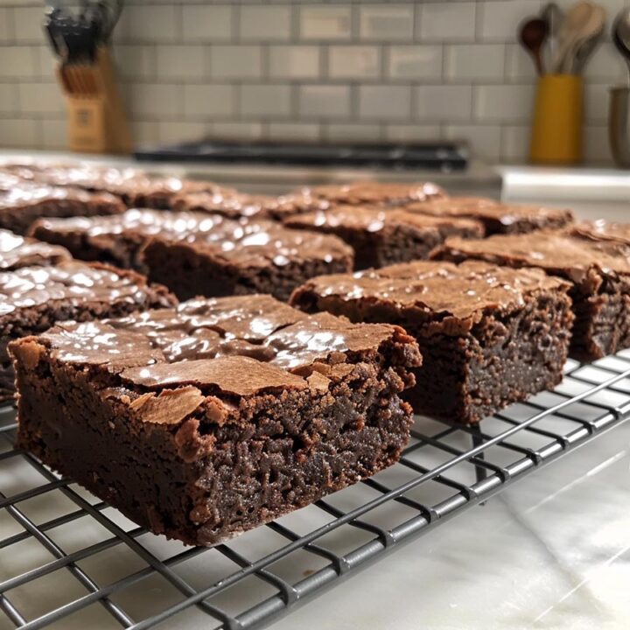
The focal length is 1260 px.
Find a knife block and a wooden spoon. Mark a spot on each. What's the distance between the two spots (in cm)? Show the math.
Knife block: pixel (94, 106), depth ≈ 275.0 cm
Wooden spoon: pixel (535, 39), depth ≈ 261.1 cm
Offset across the image ≈ 94.0 cm
Depth offset = 275.0 − 261.1 = 13.9 cm
Straight-line distance = √(offset across the image² + depth offset²) = √(94.0² + 13.9²) = 95.0 cm
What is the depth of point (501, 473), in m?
1.398
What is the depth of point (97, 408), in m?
1.399
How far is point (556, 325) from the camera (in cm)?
160.5
